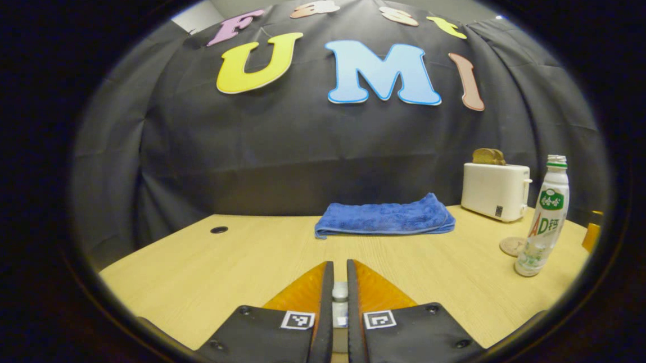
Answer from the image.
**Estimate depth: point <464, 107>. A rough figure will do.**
0.44 meters

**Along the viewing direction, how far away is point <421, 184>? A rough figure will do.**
0.51 meters

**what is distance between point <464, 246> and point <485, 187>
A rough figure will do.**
0.24 meters

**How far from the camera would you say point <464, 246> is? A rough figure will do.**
0.26 meters

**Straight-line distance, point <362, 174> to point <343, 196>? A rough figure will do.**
0.10 meters

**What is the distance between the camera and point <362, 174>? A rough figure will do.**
0.52 meters

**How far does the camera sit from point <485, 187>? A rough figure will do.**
0.35 meters

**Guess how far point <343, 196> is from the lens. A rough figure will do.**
0.55 meters

